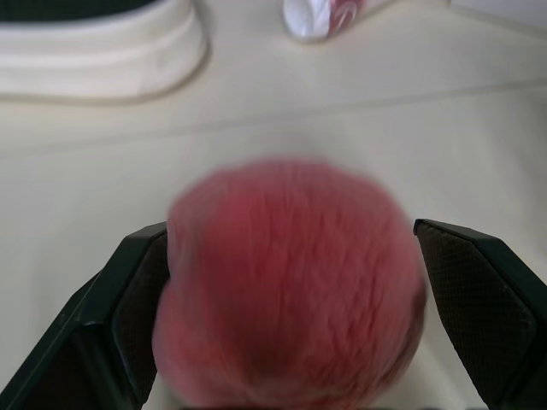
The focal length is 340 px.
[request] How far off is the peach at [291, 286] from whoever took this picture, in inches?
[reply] It's roughly 2.6 inches from the lens.
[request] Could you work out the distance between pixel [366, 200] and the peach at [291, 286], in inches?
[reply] approx 1.2 inches
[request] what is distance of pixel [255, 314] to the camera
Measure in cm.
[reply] Maybe 6.4 centimetres.
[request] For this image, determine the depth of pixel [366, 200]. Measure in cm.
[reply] I'd estimate 8.2 centimetres.
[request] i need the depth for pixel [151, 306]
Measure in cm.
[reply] The camera is 7.0 centimetres from pixel [151, 306].
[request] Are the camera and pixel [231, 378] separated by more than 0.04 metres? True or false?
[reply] true
